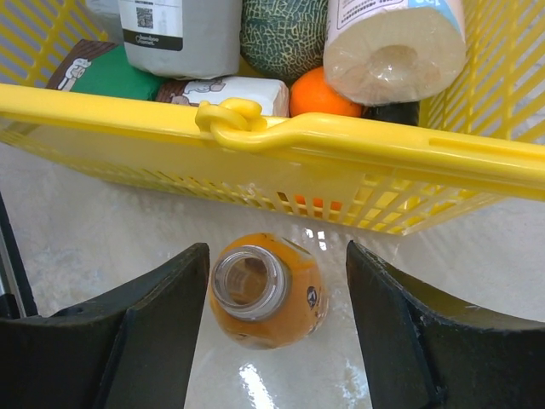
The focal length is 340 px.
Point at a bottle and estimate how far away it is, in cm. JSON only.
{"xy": [269, 293], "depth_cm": 14.1}
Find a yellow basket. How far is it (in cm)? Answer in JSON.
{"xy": [129, 148], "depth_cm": 22.0}
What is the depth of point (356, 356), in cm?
31.6
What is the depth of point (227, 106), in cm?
12.5
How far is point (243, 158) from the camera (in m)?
0.191
